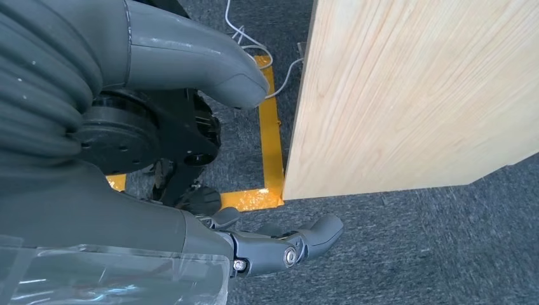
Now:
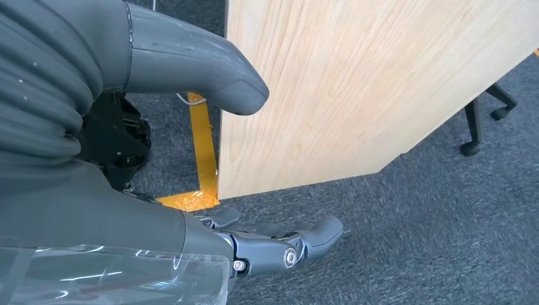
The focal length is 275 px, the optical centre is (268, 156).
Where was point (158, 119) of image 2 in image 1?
[227, 113]
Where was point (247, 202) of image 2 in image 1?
[313, 205]
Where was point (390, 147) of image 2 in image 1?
[493, 157]
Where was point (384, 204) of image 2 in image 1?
[476, 223]
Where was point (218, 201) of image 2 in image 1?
[282, 201]
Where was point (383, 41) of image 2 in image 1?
[522, 24]
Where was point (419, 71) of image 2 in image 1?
out of view
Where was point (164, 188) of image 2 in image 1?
[229, 183]
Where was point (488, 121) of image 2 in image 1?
out of view
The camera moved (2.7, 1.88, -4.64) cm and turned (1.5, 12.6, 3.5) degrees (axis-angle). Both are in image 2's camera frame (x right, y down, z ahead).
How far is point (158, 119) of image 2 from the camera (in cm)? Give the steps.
Match in image 1: (227, 113)
Lens distortion: small
Corrected for the turn = (227, 113) rotated by (-1.5, -12.6, -3.5) degrees = (160, 123)
Shift in y = 123 - 119 = 4 px, too small to triangulate
Estimated depth: about 92.4 cm
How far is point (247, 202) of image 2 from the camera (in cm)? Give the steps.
Match in image 1: (313, 205)
Lens distortion: small
Corrected for the turn = (313, 205) rotated by (-1.5, -12.6, -3.5) degrees = (255, 211)
Shift in y = 211 - 202 = 9 px, too small to triangulate
Estimated depth: about 84.1 cm
